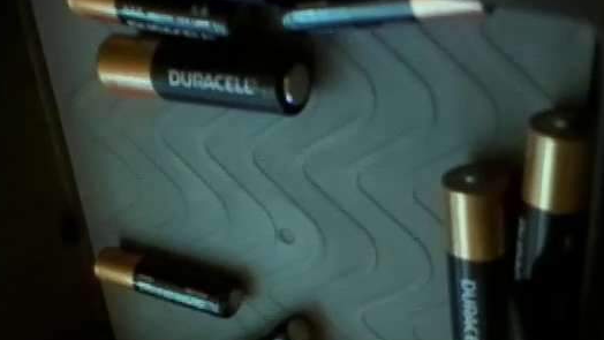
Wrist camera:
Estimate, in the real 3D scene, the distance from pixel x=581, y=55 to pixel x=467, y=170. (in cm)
~3.3cm
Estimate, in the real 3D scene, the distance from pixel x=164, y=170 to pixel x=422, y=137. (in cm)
~7.5cm
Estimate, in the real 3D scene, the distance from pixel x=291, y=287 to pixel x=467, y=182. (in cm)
~7.0cm
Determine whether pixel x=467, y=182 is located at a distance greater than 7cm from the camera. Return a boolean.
true
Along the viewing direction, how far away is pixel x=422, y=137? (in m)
~0.174m
